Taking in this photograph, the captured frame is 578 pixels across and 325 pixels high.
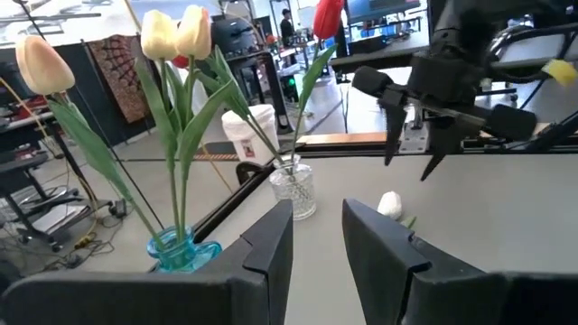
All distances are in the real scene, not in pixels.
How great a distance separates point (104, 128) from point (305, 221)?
5.34 m

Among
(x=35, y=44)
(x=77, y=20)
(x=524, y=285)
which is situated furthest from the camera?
(x=77, y=20)

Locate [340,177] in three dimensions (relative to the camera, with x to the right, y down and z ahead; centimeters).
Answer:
(9.5, 2.3, 57.5)

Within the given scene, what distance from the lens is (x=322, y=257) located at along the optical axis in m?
0.39

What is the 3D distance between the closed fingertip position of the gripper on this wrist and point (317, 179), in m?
0.48

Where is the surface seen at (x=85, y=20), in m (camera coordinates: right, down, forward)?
(-3.188, -2.246, 4.479)

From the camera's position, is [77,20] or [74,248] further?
[77,20]

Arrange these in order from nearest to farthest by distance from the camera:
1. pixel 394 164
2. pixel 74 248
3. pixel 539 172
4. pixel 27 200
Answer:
pixel 539 172 < pixel 394 164 < pixel 74 248 < pixel 27 200

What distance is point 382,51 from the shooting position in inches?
43.38

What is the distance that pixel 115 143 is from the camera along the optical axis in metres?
4.94

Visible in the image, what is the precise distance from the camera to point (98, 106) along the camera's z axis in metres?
4.68

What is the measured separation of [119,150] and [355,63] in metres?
4.87

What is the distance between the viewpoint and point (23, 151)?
2346 millimetres

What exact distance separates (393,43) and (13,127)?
2639mm

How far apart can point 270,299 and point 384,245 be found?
0.03 metres

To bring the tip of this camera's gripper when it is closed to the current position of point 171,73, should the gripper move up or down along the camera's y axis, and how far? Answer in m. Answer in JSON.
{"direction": "up", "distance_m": 0.104}

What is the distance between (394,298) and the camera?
6.6 centimetres

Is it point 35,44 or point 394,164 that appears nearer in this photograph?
point 35,44

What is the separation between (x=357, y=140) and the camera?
702mm

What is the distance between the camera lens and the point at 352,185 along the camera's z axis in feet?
1.76

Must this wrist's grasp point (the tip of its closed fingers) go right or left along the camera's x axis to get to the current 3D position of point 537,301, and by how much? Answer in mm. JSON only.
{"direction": "right", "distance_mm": 19}

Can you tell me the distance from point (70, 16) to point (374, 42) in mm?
5110

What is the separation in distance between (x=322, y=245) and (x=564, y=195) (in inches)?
12.99

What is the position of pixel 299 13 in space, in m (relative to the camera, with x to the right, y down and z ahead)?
(0.140, -2.655, 5.106)

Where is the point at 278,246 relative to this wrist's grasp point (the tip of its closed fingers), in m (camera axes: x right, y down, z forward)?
(-0.013, 0.000, -0.041)

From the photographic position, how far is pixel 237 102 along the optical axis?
1.379ft

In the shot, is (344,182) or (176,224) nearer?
(176,224)
